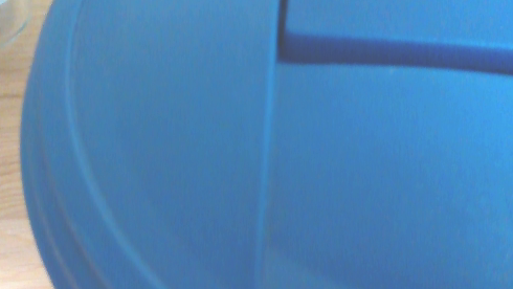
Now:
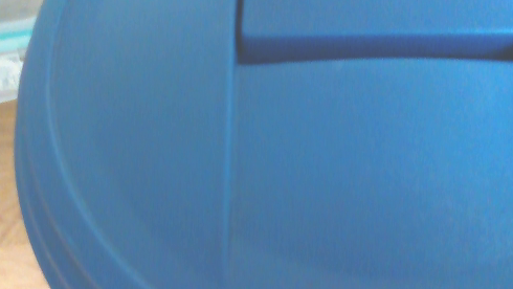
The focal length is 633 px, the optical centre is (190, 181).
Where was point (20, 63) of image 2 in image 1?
out of view
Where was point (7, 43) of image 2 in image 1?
out of view
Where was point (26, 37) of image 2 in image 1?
out of view
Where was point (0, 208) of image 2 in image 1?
out of view
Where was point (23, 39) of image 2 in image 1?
out of view
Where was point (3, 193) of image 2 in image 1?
out of view
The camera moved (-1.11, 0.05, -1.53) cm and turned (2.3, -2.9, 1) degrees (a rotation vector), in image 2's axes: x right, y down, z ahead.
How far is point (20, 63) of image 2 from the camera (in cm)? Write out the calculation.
Same point in image 1: out of view, so can't triangulate
Estimated depth ~ 34.2 cm
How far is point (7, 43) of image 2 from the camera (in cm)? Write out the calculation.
Same point in image 1: out of view, so can't triangulate
Estimated depth ~ 32.8 cm
